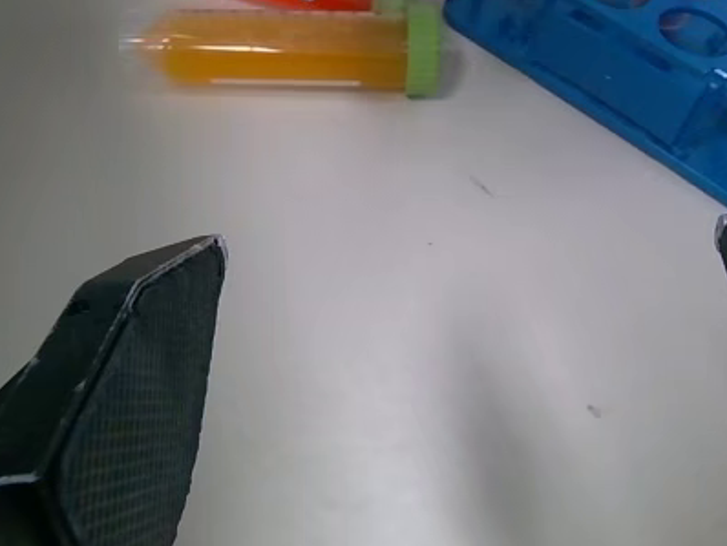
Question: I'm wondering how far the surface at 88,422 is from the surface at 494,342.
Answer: Roughly 164 mm.

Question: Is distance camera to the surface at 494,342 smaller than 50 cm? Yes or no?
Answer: yes

